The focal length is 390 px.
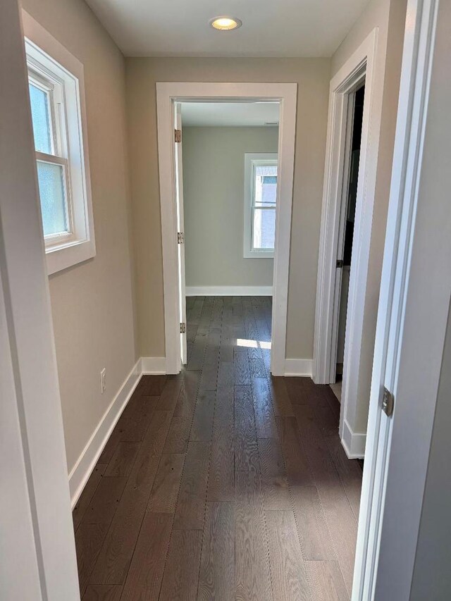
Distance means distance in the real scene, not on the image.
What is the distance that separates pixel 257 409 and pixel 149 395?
81 cm

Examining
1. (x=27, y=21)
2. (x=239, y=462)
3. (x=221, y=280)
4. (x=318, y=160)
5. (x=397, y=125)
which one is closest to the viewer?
(x=397, y=125)

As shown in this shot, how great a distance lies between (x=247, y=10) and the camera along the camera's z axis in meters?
2.05

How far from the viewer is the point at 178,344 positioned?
10.6ft

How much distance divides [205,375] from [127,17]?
246 cm

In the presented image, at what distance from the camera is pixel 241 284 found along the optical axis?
6.03 m

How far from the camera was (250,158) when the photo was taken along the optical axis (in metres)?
5.59

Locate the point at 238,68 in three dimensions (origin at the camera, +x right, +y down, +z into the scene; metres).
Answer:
(0.09, -1.60, 2.71)

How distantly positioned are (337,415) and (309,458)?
55 cm

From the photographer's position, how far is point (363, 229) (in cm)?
204

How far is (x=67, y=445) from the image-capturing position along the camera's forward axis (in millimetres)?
1793

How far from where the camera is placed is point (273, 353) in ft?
10.5

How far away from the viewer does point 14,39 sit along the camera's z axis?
0.64 metres

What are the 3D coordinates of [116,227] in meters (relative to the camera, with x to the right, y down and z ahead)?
(-0.71, -0.47, 2.57)

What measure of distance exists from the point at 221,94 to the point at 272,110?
1.92m

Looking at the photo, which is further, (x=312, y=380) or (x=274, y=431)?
(x=312, y=380)

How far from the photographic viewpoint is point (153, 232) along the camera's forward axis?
2.99m

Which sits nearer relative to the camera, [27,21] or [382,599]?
[382,599]

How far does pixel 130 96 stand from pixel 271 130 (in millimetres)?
3178

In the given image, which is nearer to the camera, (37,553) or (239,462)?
(37,553)

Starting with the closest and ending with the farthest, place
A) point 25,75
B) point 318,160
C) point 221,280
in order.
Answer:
point 25,75
point 318,160
point 221,280

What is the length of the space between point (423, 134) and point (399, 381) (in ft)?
1.62

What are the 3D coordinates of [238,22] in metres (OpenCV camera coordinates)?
(0.07, -1.55, 2.19)
